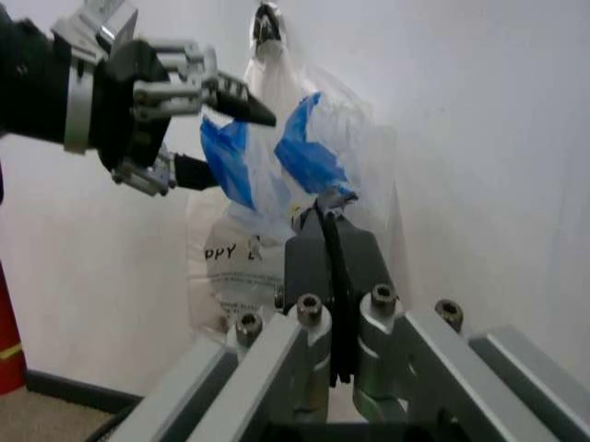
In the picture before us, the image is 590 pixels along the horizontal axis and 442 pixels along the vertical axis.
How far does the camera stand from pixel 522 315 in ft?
1.375

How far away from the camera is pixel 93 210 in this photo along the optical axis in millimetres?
633

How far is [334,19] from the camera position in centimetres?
42.6

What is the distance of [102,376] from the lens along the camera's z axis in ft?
2.360

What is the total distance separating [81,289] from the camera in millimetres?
689

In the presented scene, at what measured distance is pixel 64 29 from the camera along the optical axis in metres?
0.190

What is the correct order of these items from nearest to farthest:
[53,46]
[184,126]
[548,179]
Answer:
1. [53,46]
2. [548,179]
3. [184,126]

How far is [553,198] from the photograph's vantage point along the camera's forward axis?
1.260 feet

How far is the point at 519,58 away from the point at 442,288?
0.247 metres

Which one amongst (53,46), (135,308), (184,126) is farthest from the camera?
(135,308)

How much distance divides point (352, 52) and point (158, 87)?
312 millimetres

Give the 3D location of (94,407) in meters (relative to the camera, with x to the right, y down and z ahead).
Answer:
(-0.497, 0.349, 0.741)

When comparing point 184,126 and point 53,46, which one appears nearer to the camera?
point 53,46

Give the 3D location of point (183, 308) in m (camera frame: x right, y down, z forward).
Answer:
(-0.219, 0.131, 0.601)

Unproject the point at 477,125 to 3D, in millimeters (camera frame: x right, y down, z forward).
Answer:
(246, -96, 396)

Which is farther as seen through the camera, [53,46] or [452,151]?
[452,151]

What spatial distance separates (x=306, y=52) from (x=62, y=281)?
695mm

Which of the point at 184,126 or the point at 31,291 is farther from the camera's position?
the point at 31,291

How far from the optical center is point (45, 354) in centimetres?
77.9

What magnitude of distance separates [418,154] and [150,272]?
529mm

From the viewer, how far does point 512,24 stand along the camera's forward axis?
0.366 m

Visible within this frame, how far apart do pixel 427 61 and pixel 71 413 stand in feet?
3.171

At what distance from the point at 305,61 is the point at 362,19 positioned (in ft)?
0.295
